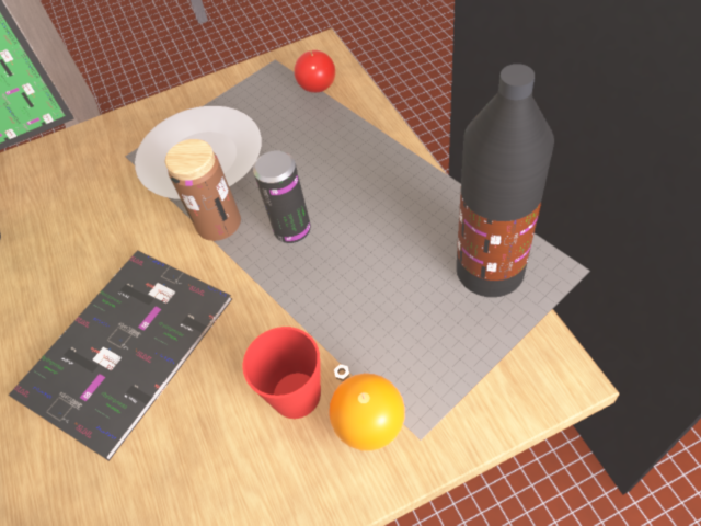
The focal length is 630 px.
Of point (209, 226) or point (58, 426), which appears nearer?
point (58, 426)

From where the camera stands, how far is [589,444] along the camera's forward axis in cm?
151.5

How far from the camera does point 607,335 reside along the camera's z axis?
3.998 feet

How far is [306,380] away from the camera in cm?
75.0

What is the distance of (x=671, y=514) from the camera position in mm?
1427

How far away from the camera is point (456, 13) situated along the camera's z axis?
1245 mm

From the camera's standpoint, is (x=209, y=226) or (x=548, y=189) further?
(x=548, y=189)

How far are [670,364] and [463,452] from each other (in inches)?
22.05

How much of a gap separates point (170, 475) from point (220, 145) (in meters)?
0.510

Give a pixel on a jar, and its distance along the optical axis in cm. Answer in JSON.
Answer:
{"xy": [203, 189], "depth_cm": 79.7}

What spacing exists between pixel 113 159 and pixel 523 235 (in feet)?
2.169

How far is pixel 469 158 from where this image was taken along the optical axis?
0.624 metres

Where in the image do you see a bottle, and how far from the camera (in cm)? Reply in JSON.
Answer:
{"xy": [502, 186], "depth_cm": 62.1}

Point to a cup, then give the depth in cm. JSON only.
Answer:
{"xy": [285, 370], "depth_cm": 74.9}

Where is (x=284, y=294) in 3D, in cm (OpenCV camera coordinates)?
(-8.7, 4.1, 82.7)

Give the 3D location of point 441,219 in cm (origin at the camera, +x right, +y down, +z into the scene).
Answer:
(12.6, -6.0, 87.0)

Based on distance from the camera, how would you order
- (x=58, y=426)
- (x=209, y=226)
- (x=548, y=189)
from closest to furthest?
1. (x=58, y=426)
2. (x=209, y=226)
3. (x=548, y=189)

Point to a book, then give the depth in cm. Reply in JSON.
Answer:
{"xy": [121, 353], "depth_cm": 79.1}

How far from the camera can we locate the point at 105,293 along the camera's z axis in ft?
2.778

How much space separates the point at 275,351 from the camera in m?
0.717

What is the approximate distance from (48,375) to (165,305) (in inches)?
6.39
